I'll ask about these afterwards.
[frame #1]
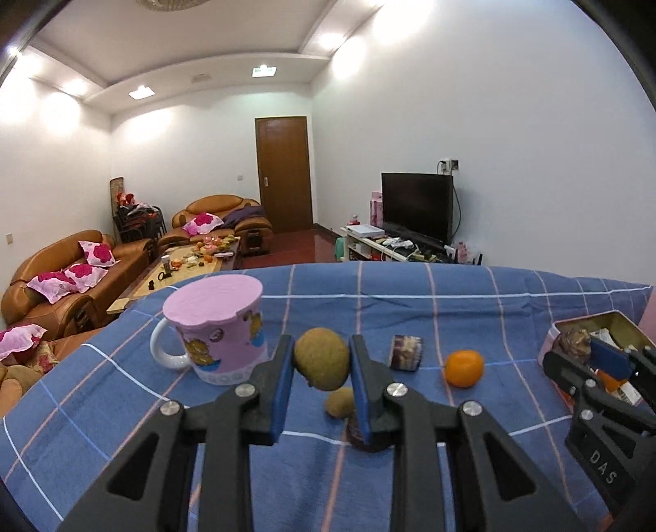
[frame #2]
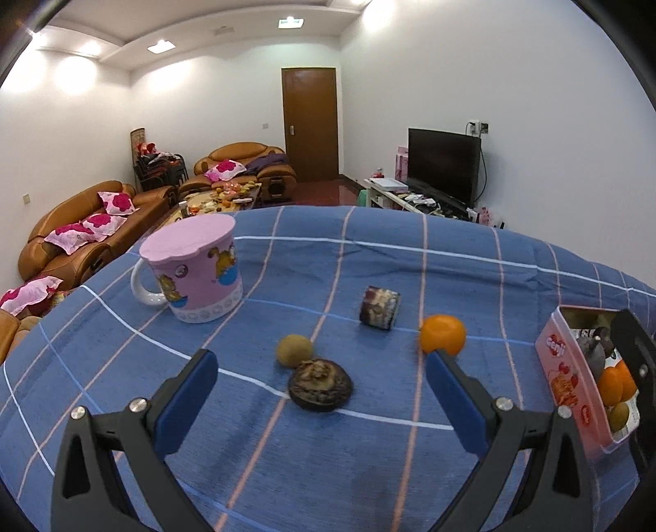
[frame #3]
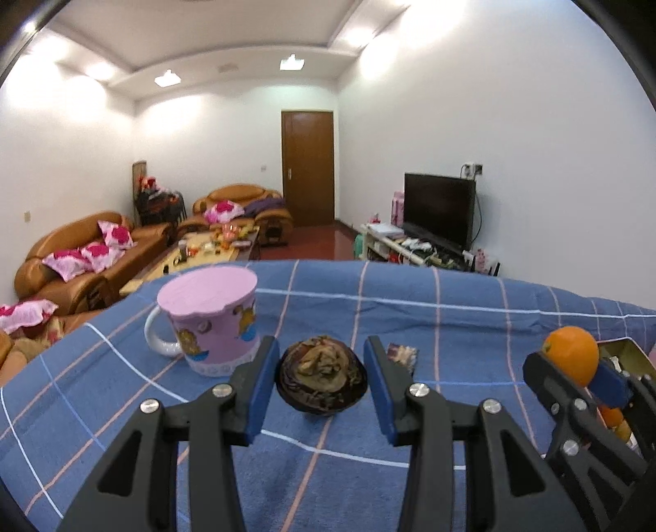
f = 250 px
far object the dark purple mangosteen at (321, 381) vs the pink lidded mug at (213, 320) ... The pink lidded mug
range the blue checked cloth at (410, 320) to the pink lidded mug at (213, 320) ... 0.2 metres
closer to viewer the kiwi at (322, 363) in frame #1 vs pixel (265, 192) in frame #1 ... The kiwi at (322, 363) in frame #1
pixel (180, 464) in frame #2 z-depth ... 0.1 metres
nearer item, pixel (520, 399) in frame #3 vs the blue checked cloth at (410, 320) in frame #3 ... Pixel (520, 399) in frame #3
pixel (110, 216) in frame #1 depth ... 3.0 metres
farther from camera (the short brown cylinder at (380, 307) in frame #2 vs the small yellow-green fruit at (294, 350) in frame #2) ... The short brown cylinder
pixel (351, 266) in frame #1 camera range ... 0.3 metres
